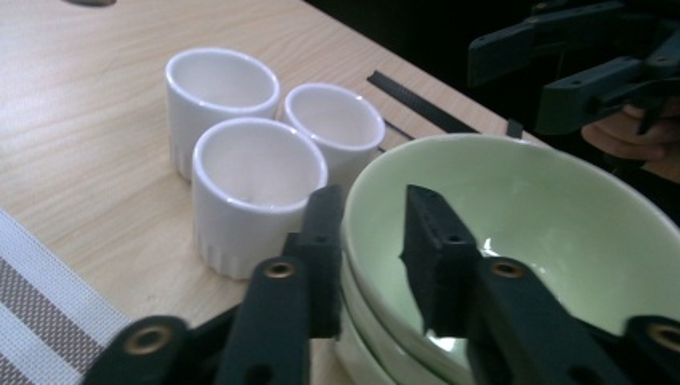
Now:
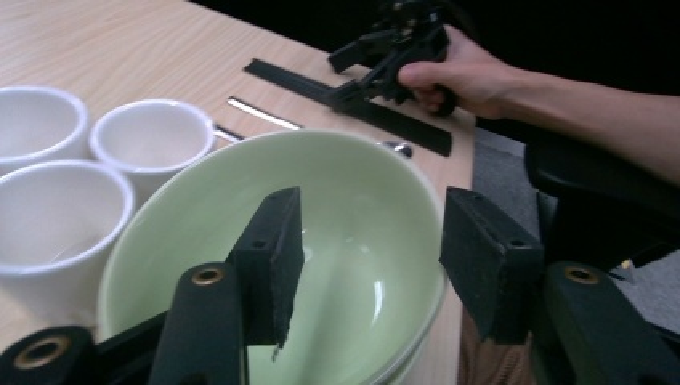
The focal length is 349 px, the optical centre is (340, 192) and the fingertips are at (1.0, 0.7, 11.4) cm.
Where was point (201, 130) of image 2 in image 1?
[373, 122]
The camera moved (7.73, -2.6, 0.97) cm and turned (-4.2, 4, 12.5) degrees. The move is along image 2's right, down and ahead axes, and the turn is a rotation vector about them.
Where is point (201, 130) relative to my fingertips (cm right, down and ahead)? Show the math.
In image 1: (373, 122)
Lens distortion: small
With the camera's turn undone = (373, 122) rotated by (4.2, -4, -12.5) degrees = (330, 92)
Parallax in x = 330 - 201 = 129 px
Pixels from centre = 330 - 340 = -10 px
Depth = (focal length * move right - pixels from centre * move ahead) / parallax = (349 * 7.73 - (-10) * 0.97) / 129 = (2697.77 - (-9.7)) / 129 = 2707.47 / 129 = 21.0 cm
Right of the camera = (x - centre x) * depth / focal length = (201 - 340) * 21.0 / 349 = -8.4 cm
Down from the camera = (y - centre y) * depth / focal length = (130 - 192) * 21.0 / 349 = -3.7 cm
Offset = (right, down, depth) - fingertips = (-8.4, -3.7, 21.0) - (1.0, 0.7, 11.4) = (-9.4, -4.4, 9.6) cm
Between the fingers? no
